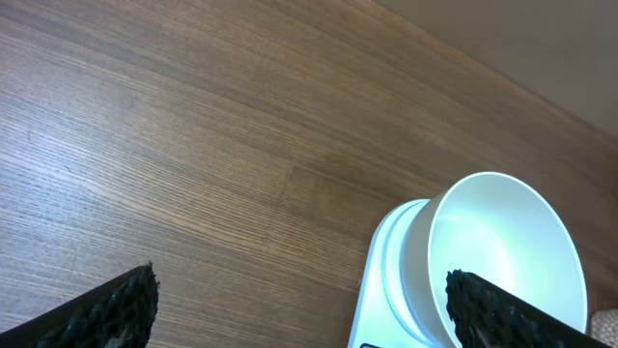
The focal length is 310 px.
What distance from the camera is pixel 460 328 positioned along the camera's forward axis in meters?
0.10

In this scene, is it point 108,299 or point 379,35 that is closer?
point 108,299

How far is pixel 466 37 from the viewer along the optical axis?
456mm

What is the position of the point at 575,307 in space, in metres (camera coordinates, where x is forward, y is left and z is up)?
(0.269, -0.232, -0.115)

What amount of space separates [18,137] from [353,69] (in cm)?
34.4

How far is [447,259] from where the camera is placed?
313 millimetres

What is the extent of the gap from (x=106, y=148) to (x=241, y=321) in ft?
0.63

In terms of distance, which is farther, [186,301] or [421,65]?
[421,65]

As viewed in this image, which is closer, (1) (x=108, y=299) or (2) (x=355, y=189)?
(1) (x=108, y=299)

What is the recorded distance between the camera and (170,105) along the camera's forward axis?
30.6 centimetres

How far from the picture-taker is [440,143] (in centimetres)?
40.8

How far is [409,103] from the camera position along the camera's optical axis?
1.349 feet

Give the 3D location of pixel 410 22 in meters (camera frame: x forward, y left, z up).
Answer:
(0.459, -0.150, 0.224)

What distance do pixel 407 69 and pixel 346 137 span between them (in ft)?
0.50

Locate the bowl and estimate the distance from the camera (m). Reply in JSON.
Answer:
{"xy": [502, 256], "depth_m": 0.326}

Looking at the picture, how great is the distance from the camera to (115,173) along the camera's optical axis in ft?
0.89

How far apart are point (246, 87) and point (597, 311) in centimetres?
53.3

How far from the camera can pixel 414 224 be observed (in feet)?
0.88
